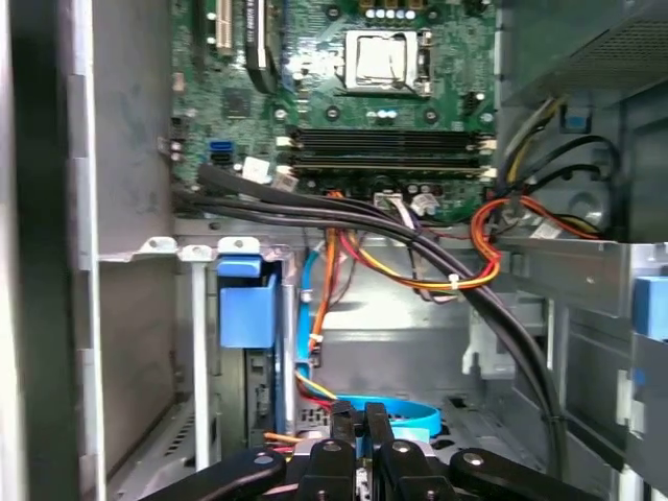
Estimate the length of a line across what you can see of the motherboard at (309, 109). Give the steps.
Actual size ≈ 24.4 cm
Opposite edges: (174, 109), (494, 111)
Size in the image = √((494 - 174)² + (111 - 109)²) = 320 px
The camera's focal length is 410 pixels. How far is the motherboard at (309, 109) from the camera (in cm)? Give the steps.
Distance = focal length · actual size / size in the image = 410 · 24.4 / 320 = 31.3 cm
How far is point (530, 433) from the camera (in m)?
0.264
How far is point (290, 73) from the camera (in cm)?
30.7
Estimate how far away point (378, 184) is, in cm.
30.2
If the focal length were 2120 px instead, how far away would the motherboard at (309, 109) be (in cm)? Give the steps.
Distance = focal length · actual size / size in the image = 2120 · 24.4 / 320 = 161.7 cm
